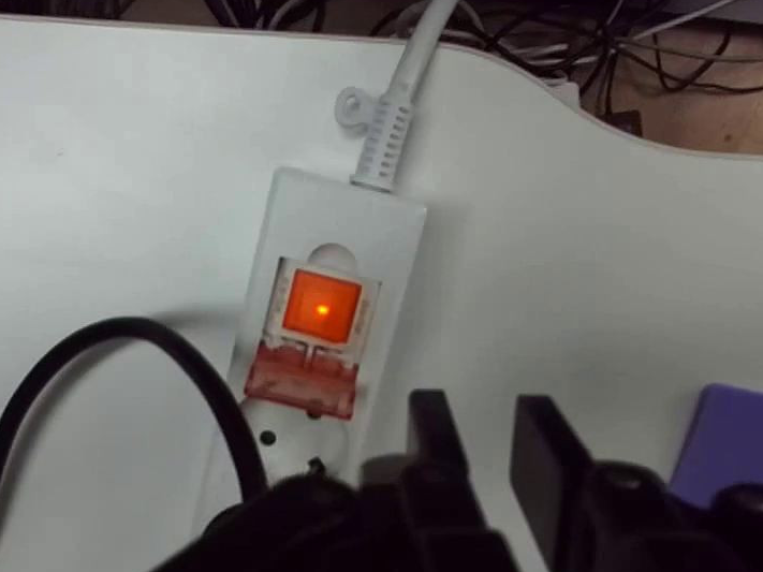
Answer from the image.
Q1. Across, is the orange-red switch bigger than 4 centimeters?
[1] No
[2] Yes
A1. [1] No

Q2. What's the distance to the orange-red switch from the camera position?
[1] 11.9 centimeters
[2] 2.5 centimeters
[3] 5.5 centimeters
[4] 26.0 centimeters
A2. [4] 26.0 centimeters

